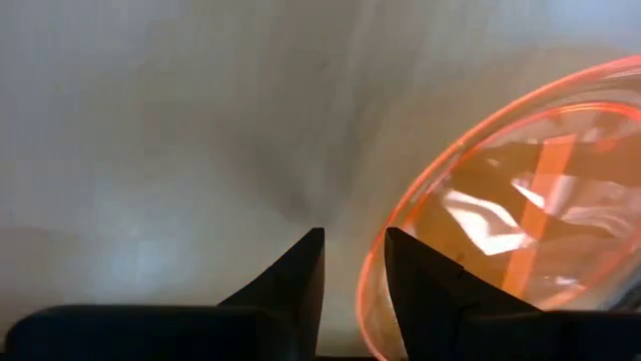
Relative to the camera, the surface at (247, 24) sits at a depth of 8.1 cm.
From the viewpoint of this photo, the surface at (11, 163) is 8.5 cm away.
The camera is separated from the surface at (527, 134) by 11.7 cm.
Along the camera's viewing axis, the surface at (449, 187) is 12.1 cm out.
